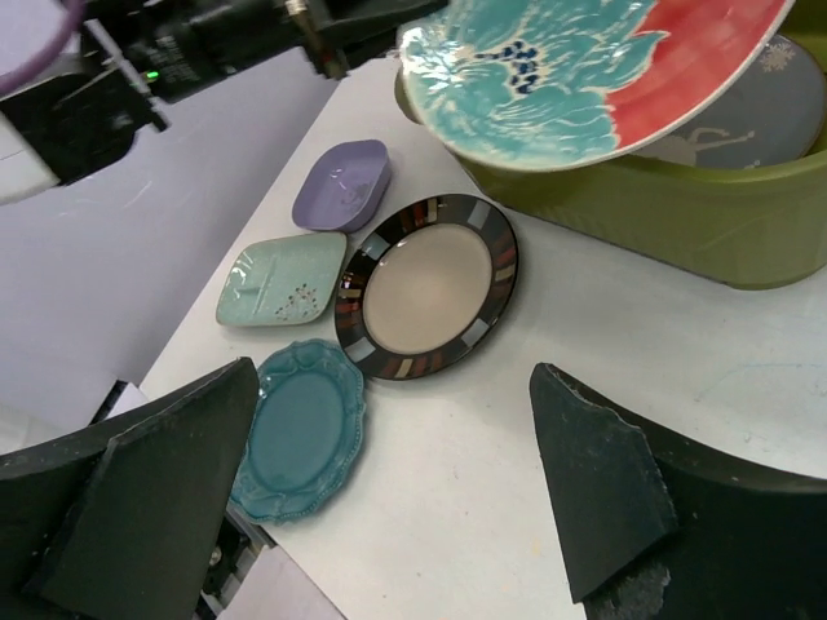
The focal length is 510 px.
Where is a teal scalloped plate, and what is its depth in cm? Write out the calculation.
Location: (305, 433)
Opposite edges: (284, 521), (324, 341)
Size in pixels = √((324 − 284)² + (521 − 341)²) = 184 px
True size ≈ 19.2 cm
Depth = focal length × true size ÷ size in pixels = 510 × 19.2 ÷ 184 = 53.2 cm
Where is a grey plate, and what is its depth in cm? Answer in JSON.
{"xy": [765, 122], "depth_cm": 40.4}
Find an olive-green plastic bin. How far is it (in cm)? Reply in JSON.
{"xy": [744, 229], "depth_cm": 30.6}
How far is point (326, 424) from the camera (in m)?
0.543
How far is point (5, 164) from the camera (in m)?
0.302
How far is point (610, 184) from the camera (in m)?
0.340
